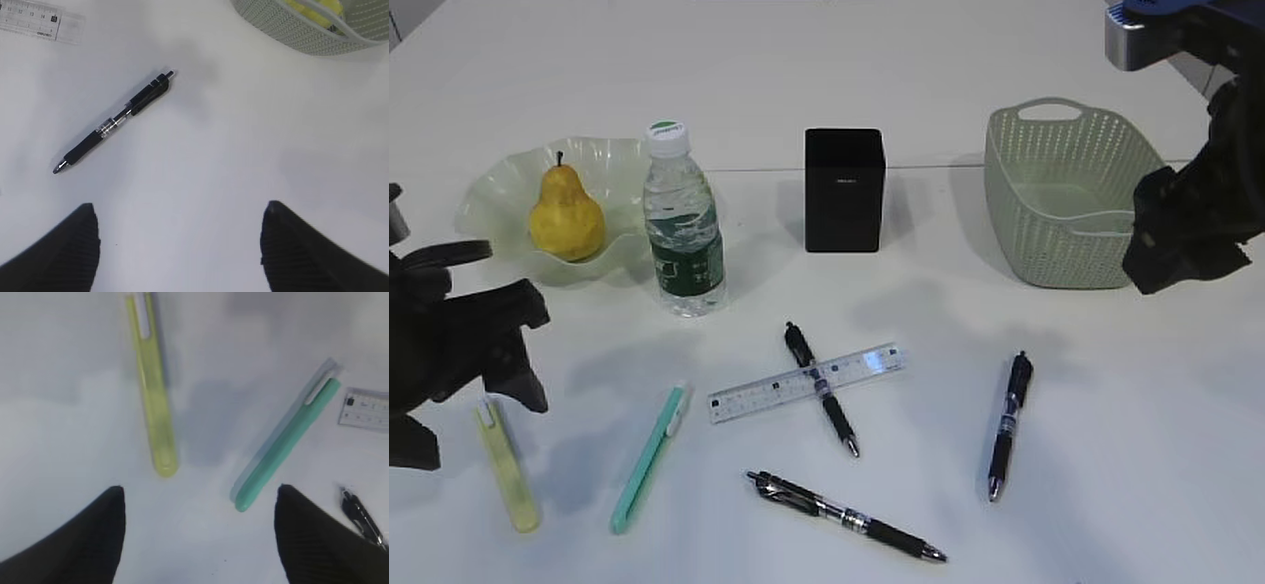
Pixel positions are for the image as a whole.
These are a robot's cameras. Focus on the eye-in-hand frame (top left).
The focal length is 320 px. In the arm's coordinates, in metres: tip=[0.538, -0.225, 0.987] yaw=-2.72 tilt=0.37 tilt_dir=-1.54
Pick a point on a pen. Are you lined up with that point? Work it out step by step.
Pen: at (112, 121)
Spot straight below the gripper: (146, 152)
Offset right in the picture: about -0.031 m
Offset up in the picture: about 0.030 m
Picture right, in the arm's axes = (cos(yaw), sin(yaw)) = (cos(-2.72), sin(-2.72)) = (-0.912, -0.409)
Picture up, in the arm's axes = (-sin(yaw), cos(yaw)) = (0.409, -0.912)
Move = offset right * picture right + offset up * picture up = -0.031 * (-0.912, -0.409) + 0.030 * (0.409, -0.912) = (0.041, -0.015) m
Goal = tip + move = (0.538, -0.225) + (0.041, -0.015) = (0.579, -0.240) m
Distance to move = sqrt(0.041^2 + (-0.015)^2) = 0.044 m
Lined up (within 0.02 m)? 0.044 >= 0.02, so no
